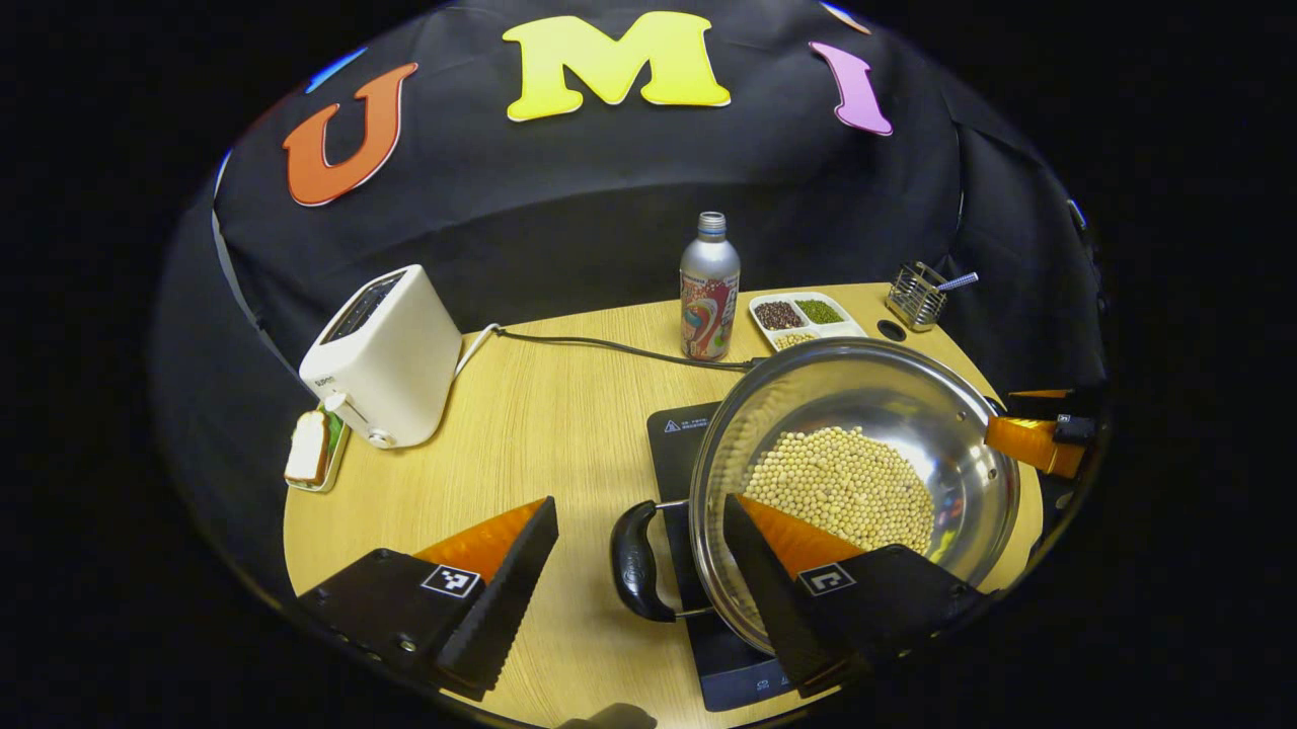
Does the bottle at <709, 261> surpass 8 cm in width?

no

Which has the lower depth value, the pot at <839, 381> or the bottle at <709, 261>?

pot

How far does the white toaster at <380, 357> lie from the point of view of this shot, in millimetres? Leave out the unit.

227

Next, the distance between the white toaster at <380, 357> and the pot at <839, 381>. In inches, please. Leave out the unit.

15.5

